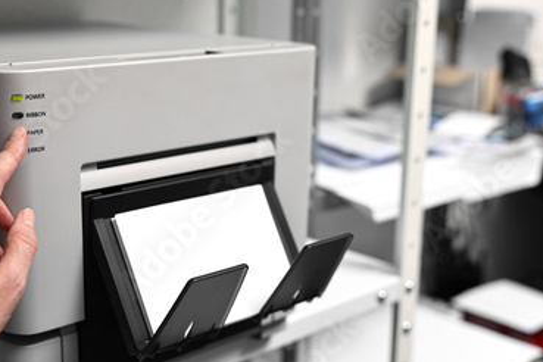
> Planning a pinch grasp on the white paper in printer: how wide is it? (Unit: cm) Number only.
13.0
